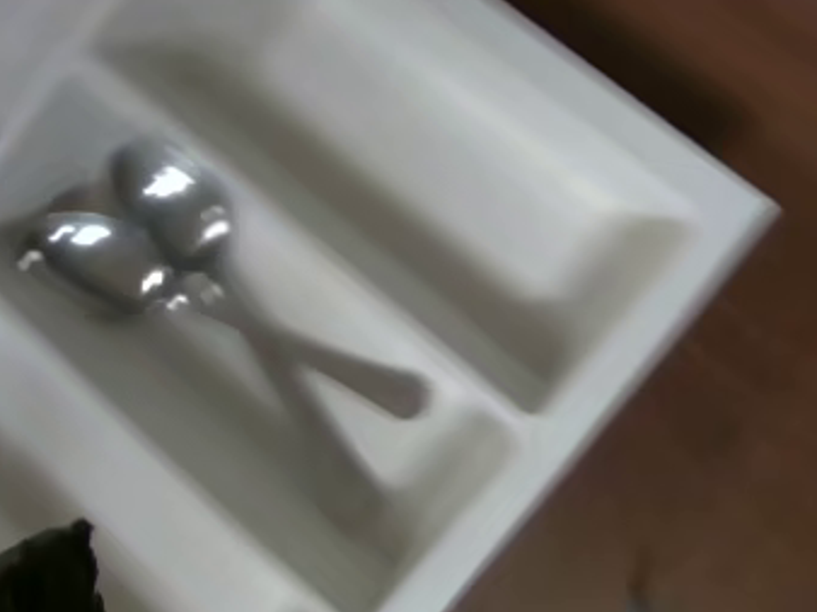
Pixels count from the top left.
Give me the range from the camera to the metal spoon at (x=167, y=192). Measure in cm.
Depth: 35.3 centimeters.
The metal spoon at (x=167, y=192) on the left side of the tool? Write 1 for yes and 0 for no.
1
